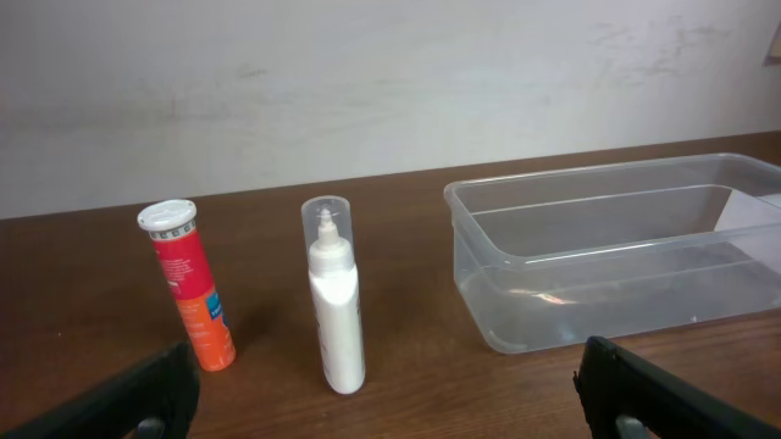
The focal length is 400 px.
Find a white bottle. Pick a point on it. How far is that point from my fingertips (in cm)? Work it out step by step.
Where the fingertips would meet: at (387, 360), depth ≈ 9.5 cm
White bottle: at (332, 261), depth ≈ 23.9 cm
Forward = object depth - fingertip depth = 23.9 - 9.5 = 14.4 cm
Right of the fingertips ≈ -3.4 cm
Down from the fingertips ≈ -0.9 cm
Straight-line distance = √(forward² + right² + down²) = √(14.4² + (-3.4)² + (-0.9)²) = 14.8 cm
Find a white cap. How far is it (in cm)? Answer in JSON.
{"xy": [166, 215], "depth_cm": 25.0}
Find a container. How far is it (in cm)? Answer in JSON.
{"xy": [611, 250], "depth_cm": 26.7}
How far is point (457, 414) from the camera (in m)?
0.27
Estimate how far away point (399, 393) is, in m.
0.29
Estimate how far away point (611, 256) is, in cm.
26.8
